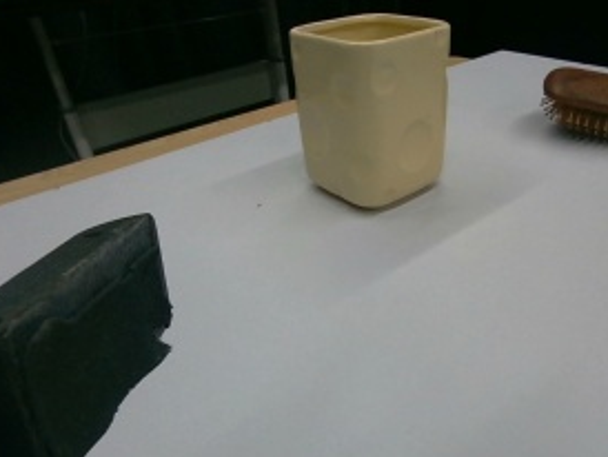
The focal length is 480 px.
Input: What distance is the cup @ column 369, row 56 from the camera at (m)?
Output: 0.266 m
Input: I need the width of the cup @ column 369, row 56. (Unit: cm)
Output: 9.7 cm
